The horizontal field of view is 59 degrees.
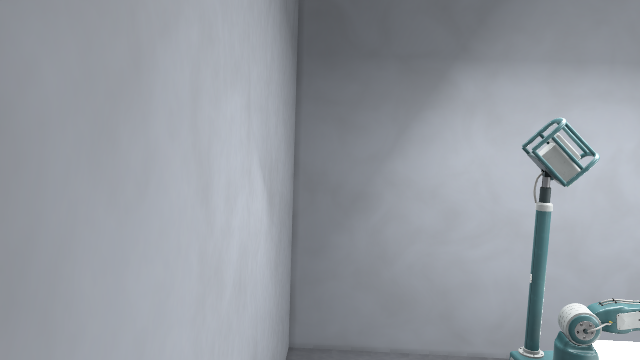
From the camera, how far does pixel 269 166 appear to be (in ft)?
8.537

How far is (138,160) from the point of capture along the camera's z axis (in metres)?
0.931

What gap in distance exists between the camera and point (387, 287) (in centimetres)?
397.5

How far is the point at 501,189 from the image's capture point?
12.644 ft

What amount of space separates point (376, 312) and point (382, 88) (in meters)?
1.553

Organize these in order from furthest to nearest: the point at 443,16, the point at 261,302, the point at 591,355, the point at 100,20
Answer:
the point at 443,16, the point at 261,302, the point at 591,355, the point at 100,20

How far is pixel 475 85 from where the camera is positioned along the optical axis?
148.61 inches

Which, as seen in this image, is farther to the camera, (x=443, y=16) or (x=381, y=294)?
(x=381, y=294)

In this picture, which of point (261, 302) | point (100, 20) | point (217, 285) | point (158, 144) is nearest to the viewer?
point (100, 20)

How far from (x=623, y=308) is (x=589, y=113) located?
2226 mm

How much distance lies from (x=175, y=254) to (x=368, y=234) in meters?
2.849

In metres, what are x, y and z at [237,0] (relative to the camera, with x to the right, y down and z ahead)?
(-0.246, -0.536, 1.702)

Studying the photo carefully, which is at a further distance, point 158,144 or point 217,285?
point 217,285

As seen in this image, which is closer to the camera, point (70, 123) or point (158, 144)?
point (70, 123)

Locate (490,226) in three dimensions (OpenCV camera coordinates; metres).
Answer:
(1.163, 0.317, 3.889)

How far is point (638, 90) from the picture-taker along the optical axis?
12.248ft

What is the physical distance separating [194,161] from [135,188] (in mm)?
365

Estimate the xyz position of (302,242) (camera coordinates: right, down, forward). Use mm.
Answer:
(-122, 434, 3960)

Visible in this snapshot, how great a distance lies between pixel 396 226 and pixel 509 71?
127.2cm

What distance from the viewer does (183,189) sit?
3.947ft

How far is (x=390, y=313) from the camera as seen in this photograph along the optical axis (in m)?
3.997

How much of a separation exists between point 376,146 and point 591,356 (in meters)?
2.201

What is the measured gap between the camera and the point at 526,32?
3718 millimetres
